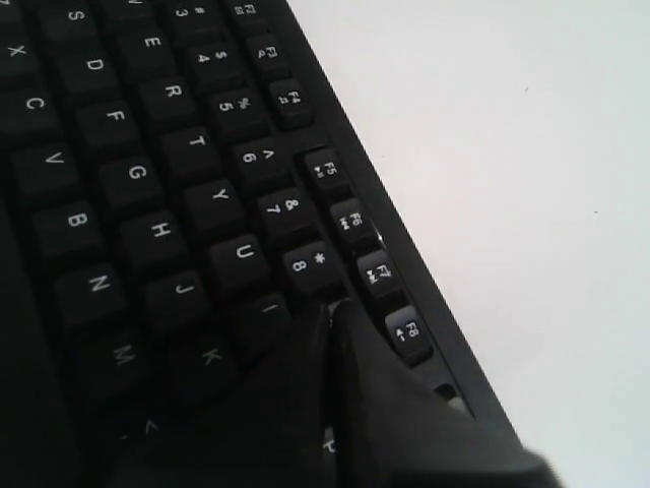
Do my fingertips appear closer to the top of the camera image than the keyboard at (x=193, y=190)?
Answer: No.
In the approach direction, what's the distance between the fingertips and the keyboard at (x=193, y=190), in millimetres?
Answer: 40 mm.
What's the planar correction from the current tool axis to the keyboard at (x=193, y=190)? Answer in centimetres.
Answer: Left 3.9 cm, then up 3.2 cm.
